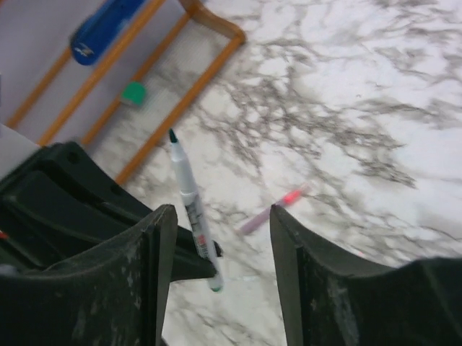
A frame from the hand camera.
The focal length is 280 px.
From the camera's view, to reach the thin white pen seen at (180, 162), which way must the dull pink pen seen at (250, 226) travel horizontally?
Options: right | left
left
Against the dull pink pen seen at (250, 226), is the thin white pen seen at (180, 162) down or up in the picture?
Options: down | up
up
With respect to the camera, is the thin white pen seen at (180, 162) moved farther or closer when it's brought to the dull pink pen seen at (250, 226)?
Options: farther | closer
farther
